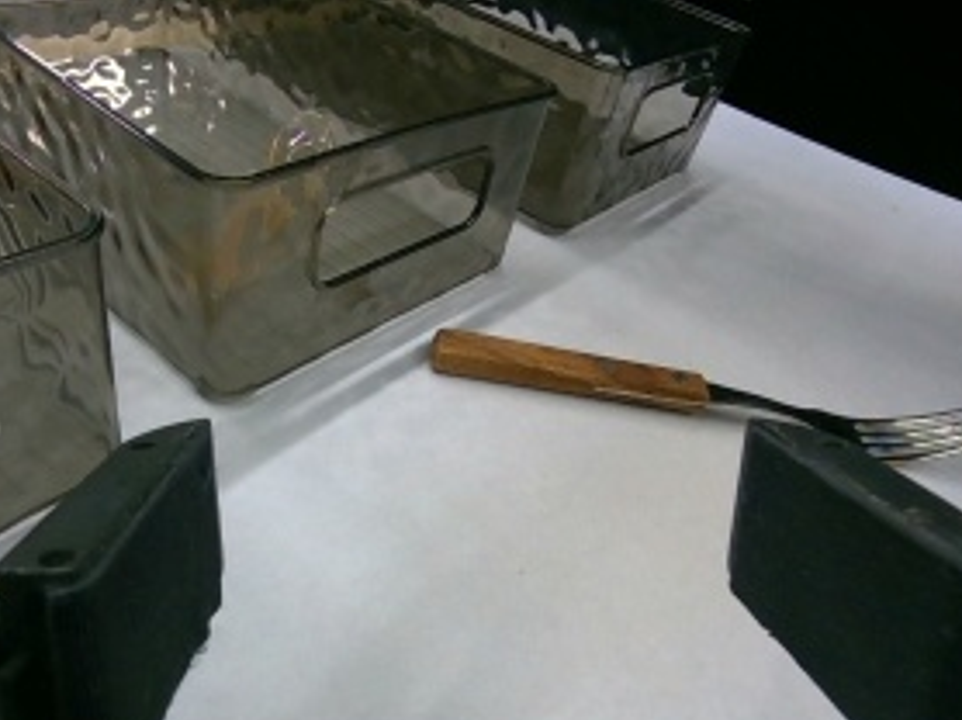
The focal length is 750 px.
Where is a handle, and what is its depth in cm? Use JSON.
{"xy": [465, 354], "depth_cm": 25.9}
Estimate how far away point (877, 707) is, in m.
0.08
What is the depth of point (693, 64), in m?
0.35
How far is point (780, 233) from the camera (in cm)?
40.0
